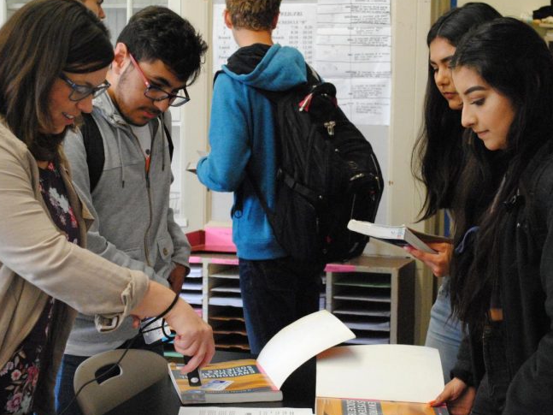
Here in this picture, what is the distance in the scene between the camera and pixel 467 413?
1.69 meters

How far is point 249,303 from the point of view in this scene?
259cm

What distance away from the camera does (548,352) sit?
1.30 metres

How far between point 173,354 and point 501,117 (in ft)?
8.05

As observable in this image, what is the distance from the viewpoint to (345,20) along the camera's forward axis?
12.0 ft

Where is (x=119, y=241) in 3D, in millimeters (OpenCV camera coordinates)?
(-390, 85, 2038)

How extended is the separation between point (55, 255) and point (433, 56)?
123 cm

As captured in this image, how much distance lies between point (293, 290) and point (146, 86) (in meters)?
0.91

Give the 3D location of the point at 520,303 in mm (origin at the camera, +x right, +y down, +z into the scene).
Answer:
(416, 163, 1380)

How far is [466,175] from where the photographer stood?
194 centimetres

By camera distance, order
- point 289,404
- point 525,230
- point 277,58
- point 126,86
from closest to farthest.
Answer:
point 525,230 < point 289,404 < point 126,86 < point 277,58

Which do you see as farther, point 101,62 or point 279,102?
point 279,102

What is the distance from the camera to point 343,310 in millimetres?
3471

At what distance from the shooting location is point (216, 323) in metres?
3.58

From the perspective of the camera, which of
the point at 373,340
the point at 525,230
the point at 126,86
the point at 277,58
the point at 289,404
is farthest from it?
the point at 373,340

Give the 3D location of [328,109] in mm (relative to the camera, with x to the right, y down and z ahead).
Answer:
(168, -313, 2634)

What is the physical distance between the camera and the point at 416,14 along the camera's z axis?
11.8 ft

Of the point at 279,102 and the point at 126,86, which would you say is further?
the point at 279,102

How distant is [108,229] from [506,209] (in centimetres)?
102

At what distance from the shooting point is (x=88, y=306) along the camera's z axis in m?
1.37

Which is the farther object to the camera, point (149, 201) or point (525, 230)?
point (149, 201)

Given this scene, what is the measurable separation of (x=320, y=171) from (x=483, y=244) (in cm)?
108

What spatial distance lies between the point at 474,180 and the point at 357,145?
2.55 ft
